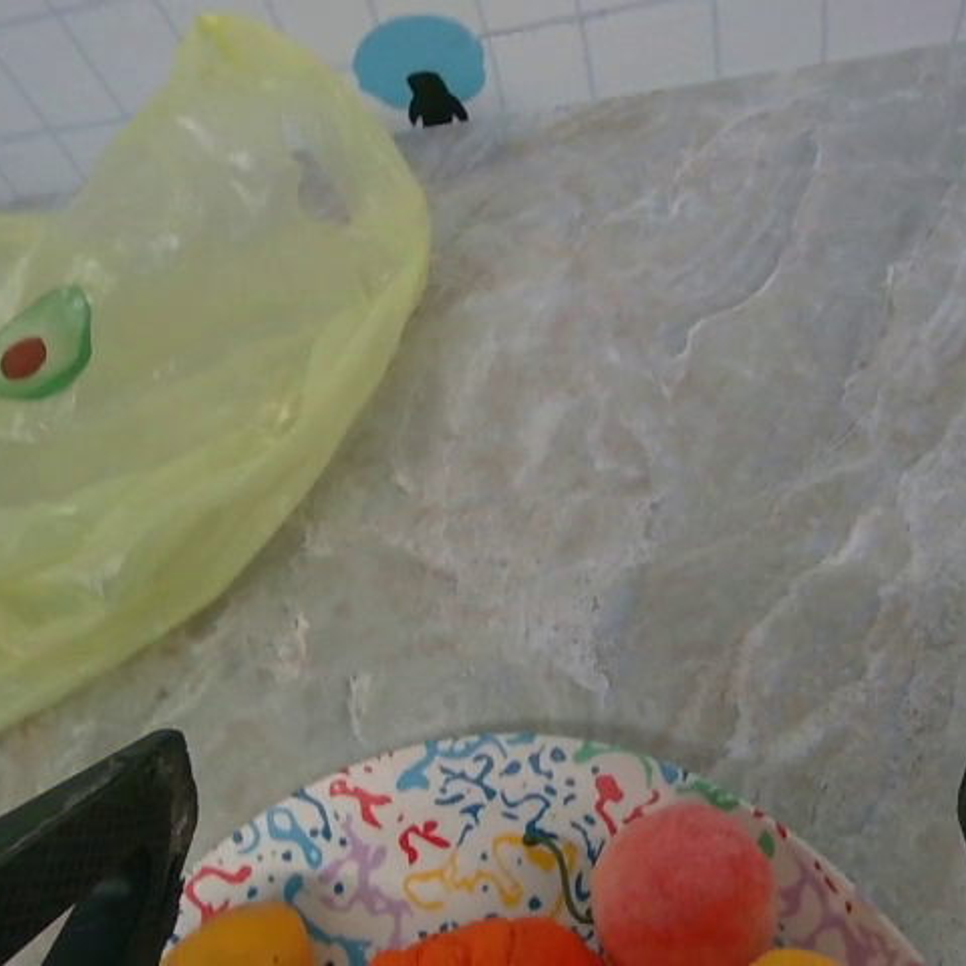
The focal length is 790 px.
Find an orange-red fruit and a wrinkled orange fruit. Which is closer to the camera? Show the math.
Orange-red fruit: pixel (683, 880), depth ~ 15.9 cm
Wrinkled orange fruit: pixel (262, 934), depth ~ 19.1 cm
Compare the depths: 15.9 < 19.1
Closer: orange-red fruit
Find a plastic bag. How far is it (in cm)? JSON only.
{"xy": [105, 524], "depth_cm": 25.9}
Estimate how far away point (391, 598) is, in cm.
28.1
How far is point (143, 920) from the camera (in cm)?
8.4
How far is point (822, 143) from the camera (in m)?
0.383
